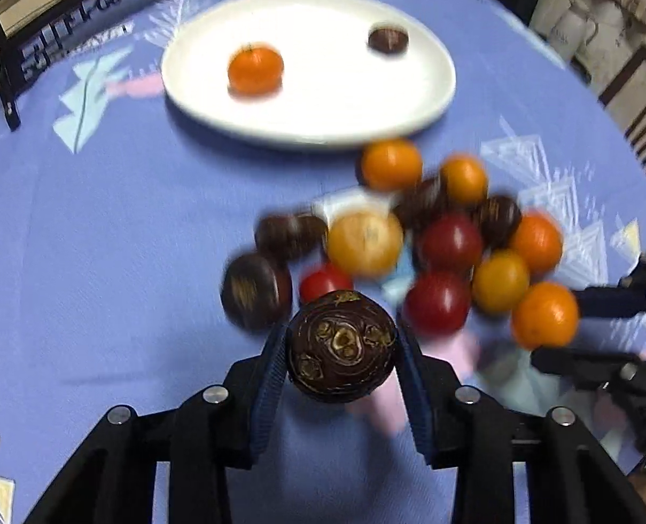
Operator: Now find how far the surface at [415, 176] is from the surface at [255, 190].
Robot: 105 millimeters.
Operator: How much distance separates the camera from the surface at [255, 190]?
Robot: 211 millimeters.
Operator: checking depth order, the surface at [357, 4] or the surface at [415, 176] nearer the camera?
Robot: The surface at [415, 176].
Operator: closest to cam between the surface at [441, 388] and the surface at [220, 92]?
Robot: The surface at [441, 388].
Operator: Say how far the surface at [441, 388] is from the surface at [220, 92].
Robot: 260 millimeters.
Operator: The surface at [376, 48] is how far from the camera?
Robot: 267 millimeters.
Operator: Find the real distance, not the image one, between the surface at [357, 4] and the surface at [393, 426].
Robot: 396 millimeters.
